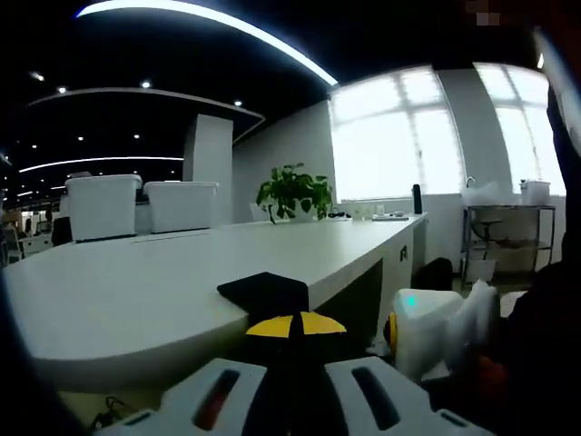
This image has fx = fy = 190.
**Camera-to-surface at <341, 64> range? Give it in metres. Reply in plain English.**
Measured from the camera, the surface at <341, 64> is 2.16 m away.

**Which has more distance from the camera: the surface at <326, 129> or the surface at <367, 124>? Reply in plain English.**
As for the surface at <367, 124> and the surface at <326, 129>, the farther away is the surface at <326, 129>.

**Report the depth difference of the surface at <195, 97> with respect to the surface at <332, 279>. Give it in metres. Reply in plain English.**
Seen from the camera, the surface at <195, 97> lies further off than the surface at <332, 279> by about 2.06 m.

